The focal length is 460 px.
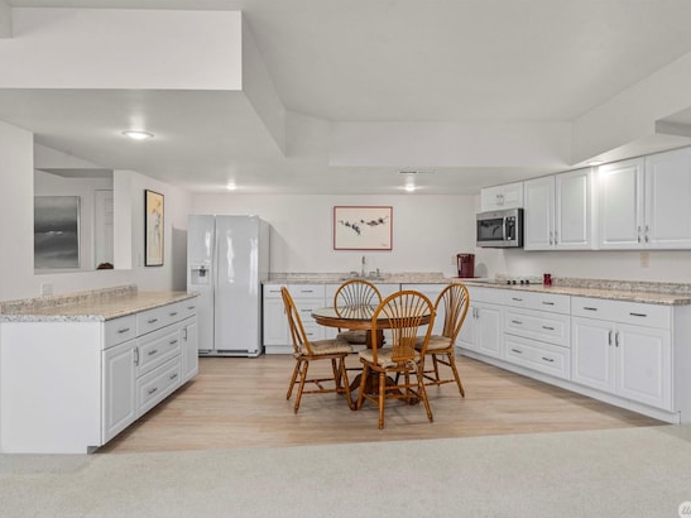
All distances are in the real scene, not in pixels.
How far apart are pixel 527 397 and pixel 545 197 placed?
2.07 meters

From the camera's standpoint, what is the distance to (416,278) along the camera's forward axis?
599cm

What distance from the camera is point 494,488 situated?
2.23 meters

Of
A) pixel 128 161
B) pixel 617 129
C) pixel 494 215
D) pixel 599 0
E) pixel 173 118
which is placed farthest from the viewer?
pixel 494 215

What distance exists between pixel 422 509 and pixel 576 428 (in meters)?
1.51

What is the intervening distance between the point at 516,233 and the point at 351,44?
302 cm

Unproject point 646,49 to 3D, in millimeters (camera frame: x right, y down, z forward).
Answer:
(1776, -1234, 2625)

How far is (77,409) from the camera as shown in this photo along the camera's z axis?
108 inches

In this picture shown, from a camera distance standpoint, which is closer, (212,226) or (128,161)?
(128,161)

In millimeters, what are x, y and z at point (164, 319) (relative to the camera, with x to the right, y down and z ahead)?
(-1393, 465, 3606)

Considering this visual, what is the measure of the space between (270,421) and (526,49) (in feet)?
9.53

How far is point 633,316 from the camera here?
126 inches

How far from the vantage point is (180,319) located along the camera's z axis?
391 centimetres

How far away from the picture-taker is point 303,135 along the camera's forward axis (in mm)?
4061

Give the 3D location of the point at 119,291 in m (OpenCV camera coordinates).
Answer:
(-2.02, 0.29, 4.20)

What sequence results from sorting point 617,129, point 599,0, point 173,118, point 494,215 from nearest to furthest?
point 599,0 < point 173,118 < point 617,129 < point 494,215

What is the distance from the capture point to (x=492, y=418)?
3.20 m

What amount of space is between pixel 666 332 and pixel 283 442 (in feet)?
8.61

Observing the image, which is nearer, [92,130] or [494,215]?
[92,130]

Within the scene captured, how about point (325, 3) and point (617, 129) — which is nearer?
point (325, 3)

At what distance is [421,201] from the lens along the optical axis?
6.23 meters

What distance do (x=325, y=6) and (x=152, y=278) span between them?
3.68 meters

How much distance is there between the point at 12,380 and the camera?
2.76 m
